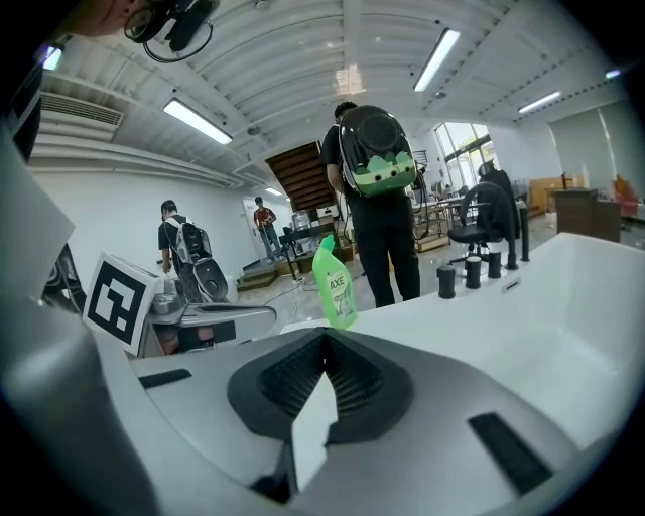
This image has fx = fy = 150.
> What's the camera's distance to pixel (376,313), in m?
around 0.405 m
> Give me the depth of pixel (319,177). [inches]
around 147.0 in
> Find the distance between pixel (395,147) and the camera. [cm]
around 54.0 cm
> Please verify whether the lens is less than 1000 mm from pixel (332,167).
yep
